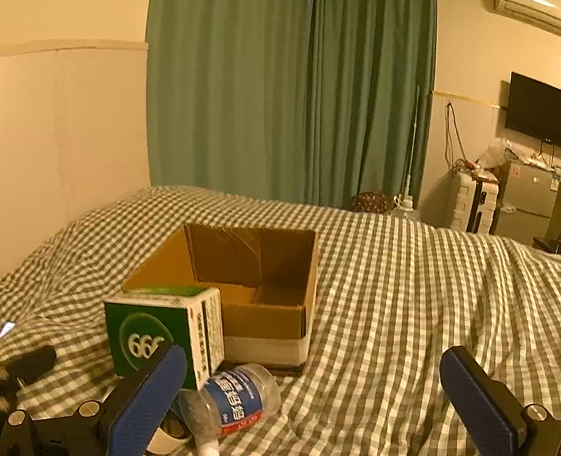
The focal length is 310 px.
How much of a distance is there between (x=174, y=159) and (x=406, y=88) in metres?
1.726

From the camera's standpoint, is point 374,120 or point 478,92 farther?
point 374,120

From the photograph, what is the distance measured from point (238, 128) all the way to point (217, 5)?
632 millimetres

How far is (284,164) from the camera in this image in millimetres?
2036

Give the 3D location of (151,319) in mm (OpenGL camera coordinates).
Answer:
(-112, -75, -235)

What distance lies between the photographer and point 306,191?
2433 millimetres

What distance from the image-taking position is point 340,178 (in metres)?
2.370

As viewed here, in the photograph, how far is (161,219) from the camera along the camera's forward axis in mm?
687

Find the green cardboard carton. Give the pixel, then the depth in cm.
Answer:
(164, 334), 23.3 cm

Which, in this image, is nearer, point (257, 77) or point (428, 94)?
point (257, 77)

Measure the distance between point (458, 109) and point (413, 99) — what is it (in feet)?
1.156

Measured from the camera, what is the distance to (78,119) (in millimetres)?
646

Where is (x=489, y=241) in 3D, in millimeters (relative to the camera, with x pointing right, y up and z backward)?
(449, -19, -548)

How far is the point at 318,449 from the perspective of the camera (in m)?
0.232

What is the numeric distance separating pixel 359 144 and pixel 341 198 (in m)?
0.472

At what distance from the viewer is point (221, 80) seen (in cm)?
125.3

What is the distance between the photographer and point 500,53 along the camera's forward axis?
147.1cm

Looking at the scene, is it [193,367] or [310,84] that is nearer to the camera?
[193,367]
